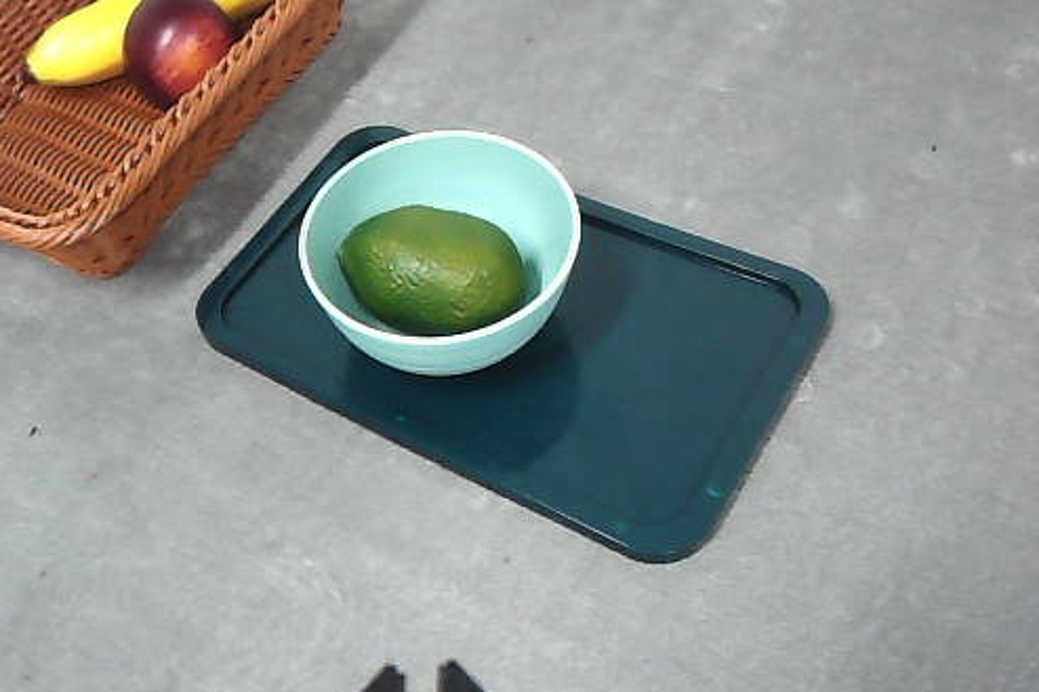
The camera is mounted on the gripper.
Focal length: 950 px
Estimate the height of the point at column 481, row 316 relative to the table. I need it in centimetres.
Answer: approximately 3.8 cm
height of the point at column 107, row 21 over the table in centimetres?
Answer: approximately 4.4 cm
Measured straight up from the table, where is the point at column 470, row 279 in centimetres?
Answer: approximately 5.0 cm
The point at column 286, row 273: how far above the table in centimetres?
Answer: approximately 0.0 cm
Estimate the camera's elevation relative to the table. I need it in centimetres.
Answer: approximately 35.8 cm
